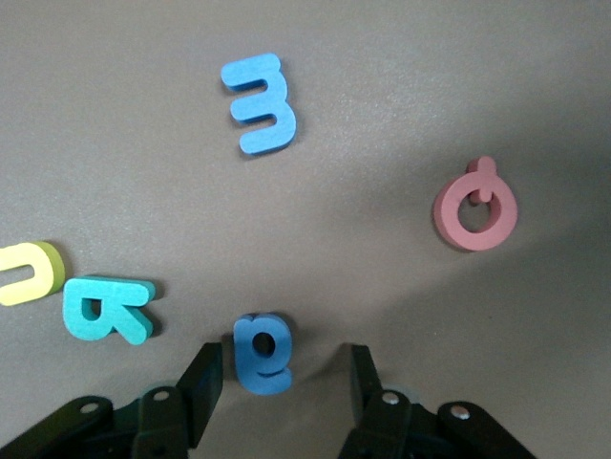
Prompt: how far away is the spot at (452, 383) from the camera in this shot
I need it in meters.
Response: 0.165m

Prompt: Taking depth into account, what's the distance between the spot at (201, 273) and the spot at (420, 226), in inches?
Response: 3.8in

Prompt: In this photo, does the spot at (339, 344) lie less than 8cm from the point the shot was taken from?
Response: Nope

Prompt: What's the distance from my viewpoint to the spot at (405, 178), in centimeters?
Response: 15.8cm

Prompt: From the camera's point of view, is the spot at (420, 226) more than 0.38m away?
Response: Nope

